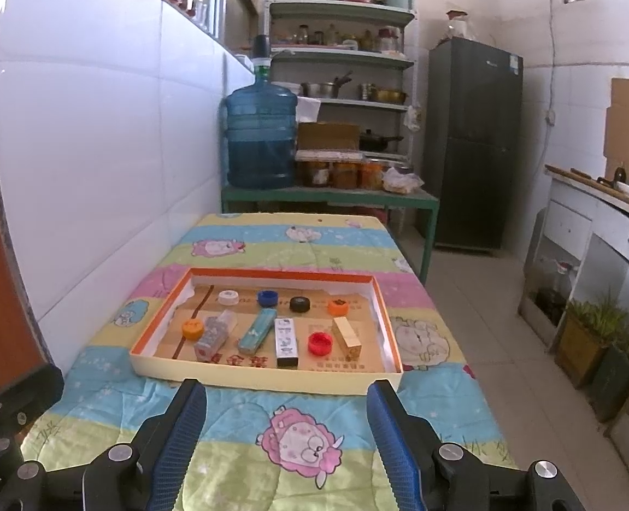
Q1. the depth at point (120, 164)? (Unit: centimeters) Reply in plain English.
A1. From the viewpoint of this photo, point (120, 164) is 47.5cm away.

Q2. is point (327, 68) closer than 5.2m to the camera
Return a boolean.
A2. true

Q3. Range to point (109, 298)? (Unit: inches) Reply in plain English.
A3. Seen from the camera, point (109, 298) lies at a depth of 17.5in.

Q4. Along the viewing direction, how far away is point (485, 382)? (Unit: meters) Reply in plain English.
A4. The camera sees point (485, 382) at a depth of 1.067m.

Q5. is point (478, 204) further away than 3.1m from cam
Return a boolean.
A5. false

